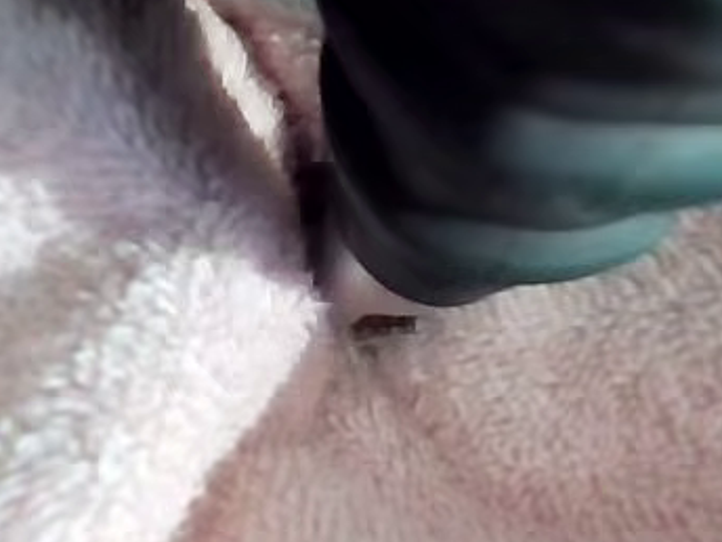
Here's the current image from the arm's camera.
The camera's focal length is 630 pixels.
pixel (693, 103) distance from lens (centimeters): 8.0
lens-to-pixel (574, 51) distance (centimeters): 7.5
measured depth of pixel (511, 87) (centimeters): 7.9
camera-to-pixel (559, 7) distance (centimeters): 7.1
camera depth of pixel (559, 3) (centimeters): 7.1
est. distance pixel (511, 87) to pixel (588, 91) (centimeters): 0.9
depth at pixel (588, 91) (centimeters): 7.9
